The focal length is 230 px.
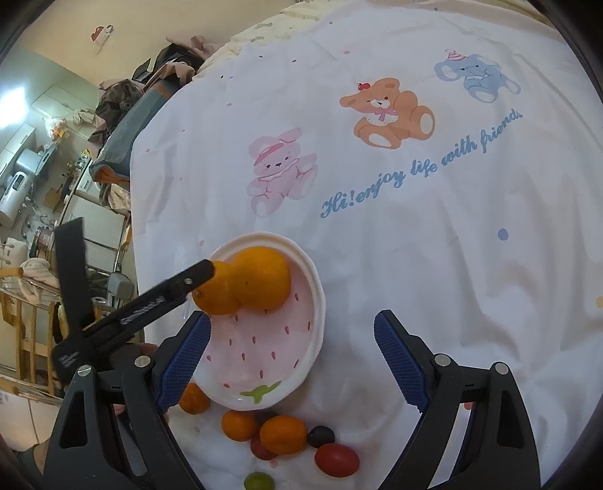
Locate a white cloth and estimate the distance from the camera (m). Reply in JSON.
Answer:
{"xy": [414, 234], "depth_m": 0.181}

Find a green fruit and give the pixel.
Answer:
(258, 482)

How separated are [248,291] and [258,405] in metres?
0.111

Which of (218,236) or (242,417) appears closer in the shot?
(242,417)

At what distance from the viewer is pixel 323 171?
0.257m

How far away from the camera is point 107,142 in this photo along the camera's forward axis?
0.398 meters

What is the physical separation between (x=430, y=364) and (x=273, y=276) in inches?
6.33

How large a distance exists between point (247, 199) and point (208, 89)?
48.2cm

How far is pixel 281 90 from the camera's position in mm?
364

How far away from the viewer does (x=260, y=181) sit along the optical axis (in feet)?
1.027

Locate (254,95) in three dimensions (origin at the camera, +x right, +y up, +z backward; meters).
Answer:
(-0.079, 0.321, -0.398)

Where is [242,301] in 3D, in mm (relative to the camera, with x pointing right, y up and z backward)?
(-50, -51, -226)

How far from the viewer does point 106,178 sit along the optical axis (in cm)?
40.5

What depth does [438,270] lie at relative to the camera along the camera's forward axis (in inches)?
6.36

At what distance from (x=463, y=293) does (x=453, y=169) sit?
11.7cm

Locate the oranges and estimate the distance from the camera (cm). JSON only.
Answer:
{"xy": [260, 279], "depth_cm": 20.9}

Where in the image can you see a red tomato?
(337, 458)

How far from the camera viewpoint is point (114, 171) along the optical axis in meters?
0.401

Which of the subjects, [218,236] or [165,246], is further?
[165,246]

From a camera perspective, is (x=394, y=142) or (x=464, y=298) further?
(x=394, y=142)

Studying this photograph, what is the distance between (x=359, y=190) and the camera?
8.79 inches
